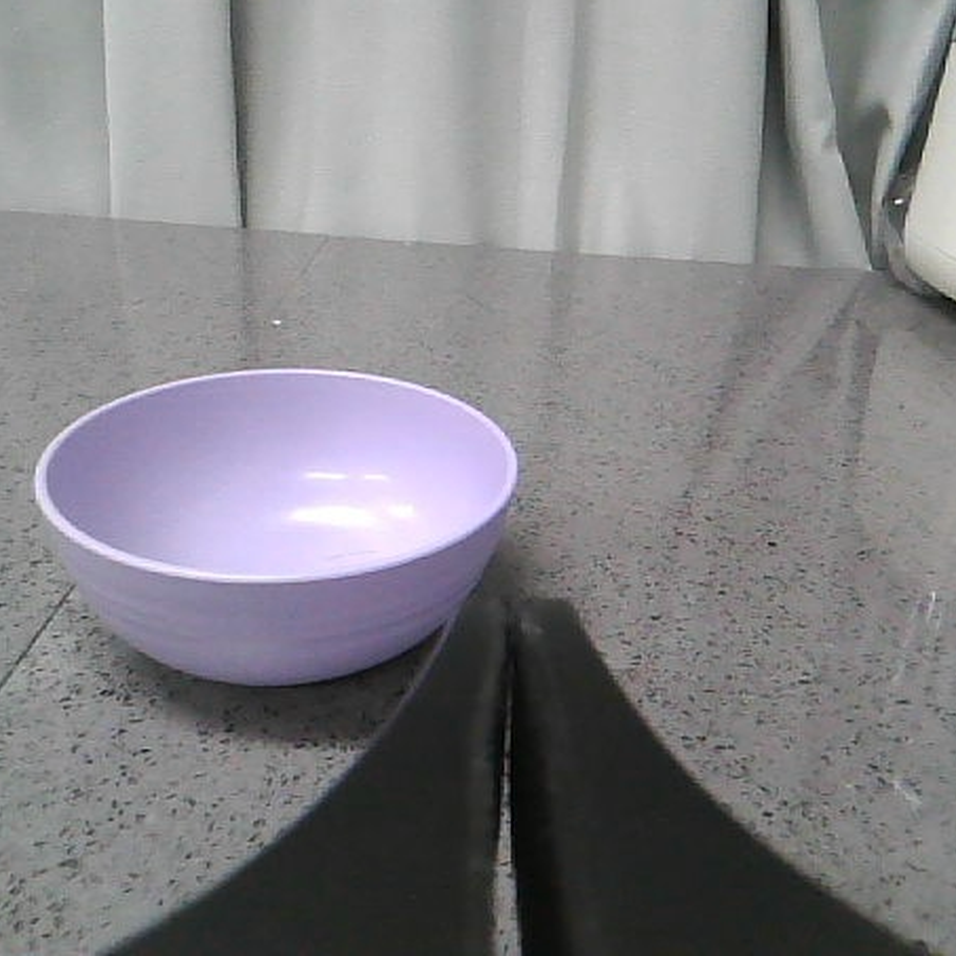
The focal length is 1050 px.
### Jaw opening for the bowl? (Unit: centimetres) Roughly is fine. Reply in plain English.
To fit around the bowl, the fingers should spread 11 centimeters.

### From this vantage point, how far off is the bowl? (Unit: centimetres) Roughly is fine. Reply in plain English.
The bowl is at a depth of 35 centimeters.

